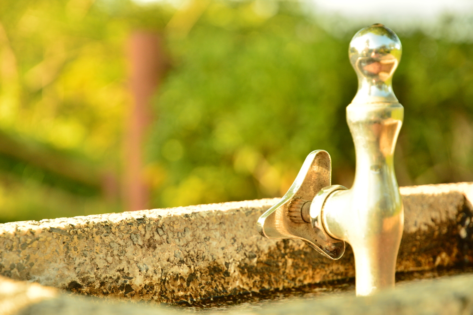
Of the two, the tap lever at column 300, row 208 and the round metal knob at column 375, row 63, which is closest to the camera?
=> round metal knob
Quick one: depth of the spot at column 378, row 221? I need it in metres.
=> 0.358
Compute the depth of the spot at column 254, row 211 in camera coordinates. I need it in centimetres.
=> 47.9
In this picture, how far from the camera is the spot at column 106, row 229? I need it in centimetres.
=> 41.5
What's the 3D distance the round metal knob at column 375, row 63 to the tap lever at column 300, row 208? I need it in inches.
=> 4.3
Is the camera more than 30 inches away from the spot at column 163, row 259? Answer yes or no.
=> No
